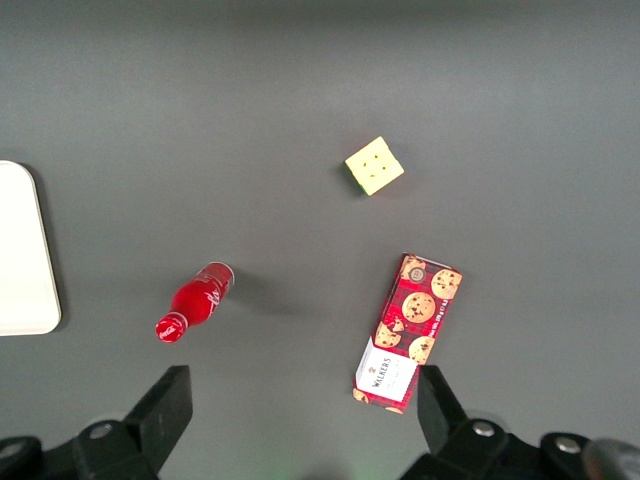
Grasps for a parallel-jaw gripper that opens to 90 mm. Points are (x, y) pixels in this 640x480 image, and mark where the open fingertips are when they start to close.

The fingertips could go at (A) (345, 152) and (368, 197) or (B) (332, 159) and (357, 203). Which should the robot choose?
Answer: A

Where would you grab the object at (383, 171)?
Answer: [[348, 182], [394, 150]]

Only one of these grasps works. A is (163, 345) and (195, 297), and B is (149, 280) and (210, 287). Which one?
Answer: A

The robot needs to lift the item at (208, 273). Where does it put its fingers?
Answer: [[164, 302], [198, 329]]

